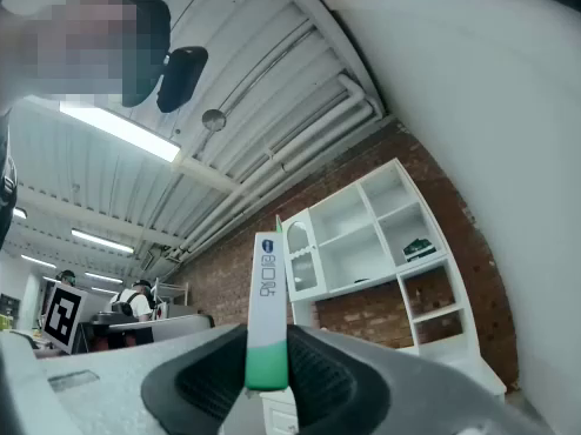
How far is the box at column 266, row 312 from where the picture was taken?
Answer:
10.7 cm.
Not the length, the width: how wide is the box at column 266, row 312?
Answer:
2.4 cm.
